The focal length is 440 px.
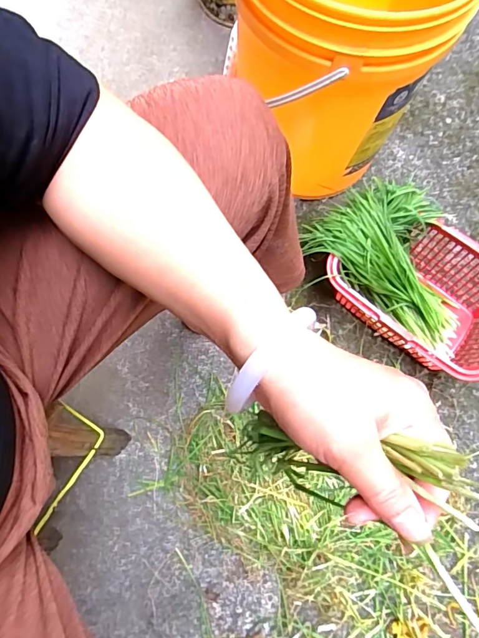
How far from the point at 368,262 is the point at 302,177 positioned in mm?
191

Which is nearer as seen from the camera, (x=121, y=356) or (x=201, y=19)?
(x=121, y=356)

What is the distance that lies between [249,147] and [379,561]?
61.1 centimetres

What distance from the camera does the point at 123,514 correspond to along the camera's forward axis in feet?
2.18

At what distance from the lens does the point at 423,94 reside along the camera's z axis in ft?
2.90

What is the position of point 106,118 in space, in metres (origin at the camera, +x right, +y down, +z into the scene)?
(-0.077, -0.117, 0.253)

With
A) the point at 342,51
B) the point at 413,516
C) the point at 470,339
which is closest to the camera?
the point at 413,516

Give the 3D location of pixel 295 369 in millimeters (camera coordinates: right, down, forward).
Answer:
(28, 25, 215)

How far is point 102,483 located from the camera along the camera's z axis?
0.68m

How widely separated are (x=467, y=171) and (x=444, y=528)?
0.64m

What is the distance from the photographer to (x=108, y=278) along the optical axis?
0.33 m

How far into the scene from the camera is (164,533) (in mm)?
655

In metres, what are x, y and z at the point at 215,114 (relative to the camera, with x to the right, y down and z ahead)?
(-0.016, -0.137, 0.291)

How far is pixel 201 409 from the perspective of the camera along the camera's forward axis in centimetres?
69.2

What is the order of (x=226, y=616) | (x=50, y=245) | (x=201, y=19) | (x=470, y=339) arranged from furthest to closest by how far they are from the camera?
1. (x=201, y=19)
2. (x=470, y=339)
3. (x=226, y=616)
4. (x=50, y=245)

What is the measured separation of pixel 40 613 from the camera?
33.9 cm

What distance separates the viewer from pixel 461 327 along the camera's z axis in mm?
744

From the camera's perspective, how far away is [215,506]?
2.077 ft

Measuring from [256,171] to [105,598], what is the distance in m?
0.64

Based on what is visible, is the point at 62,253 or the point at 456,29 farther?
the point at 456,29

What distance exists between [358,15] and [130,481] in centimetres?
67.4

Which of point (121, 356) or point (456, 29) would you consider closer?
point (456, 29)

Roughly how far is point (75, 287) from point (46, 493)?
16.0cm
